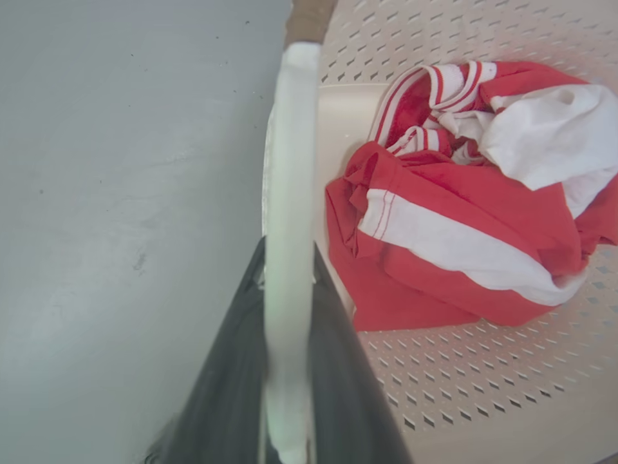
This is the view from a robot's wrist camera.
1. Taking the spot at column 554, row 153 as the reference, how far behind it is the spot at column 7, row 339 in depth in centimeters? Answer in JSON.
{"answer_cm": 8.6}
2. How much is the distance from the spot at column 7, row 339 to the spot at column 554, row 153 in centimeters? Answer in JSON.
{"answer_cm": 52.7}
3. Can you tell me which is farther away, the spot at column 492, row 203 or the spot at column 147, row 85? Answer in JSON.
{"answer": "spot at column 147, row 85"}
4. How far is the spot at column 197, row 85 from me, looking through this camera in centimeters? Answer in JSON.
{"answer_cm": 30.2}
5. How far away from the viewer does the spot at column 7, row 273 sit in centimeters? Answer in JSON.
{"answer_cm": 30.0}
